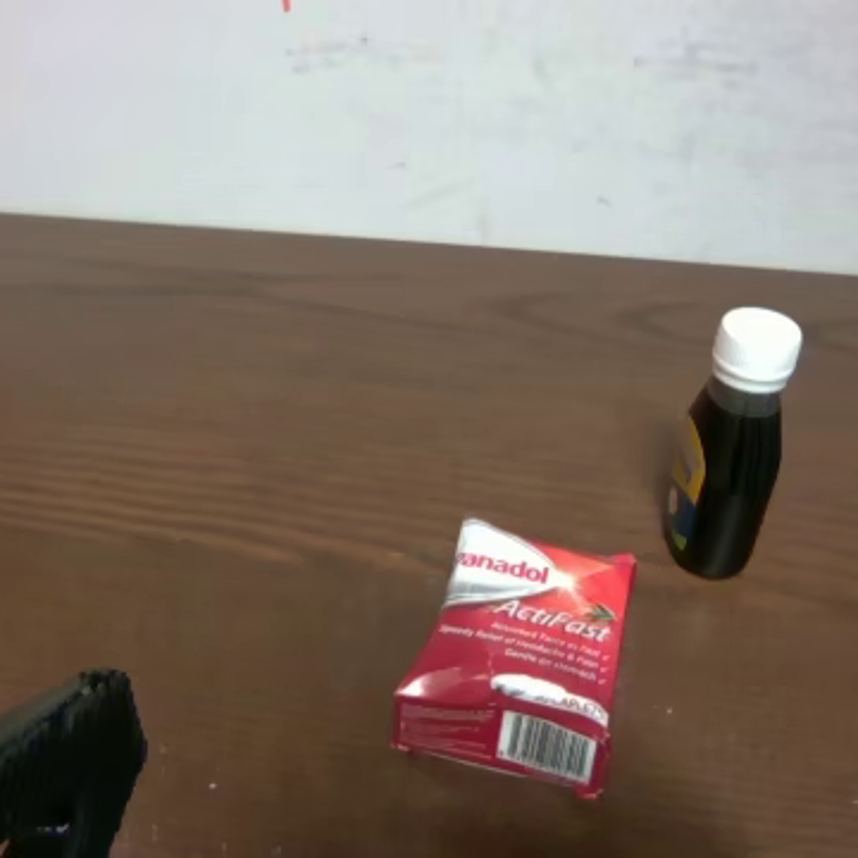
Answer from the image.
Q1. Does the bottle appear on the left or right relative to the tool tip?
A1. right

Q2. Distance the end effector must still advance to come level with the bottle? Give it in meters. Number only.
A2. 0.186

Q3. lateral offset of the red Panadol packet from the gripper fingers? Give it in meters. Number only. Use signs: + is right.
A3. +0.007

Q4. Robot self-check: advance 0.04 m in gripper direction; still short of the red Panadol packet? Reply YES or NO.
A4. YES

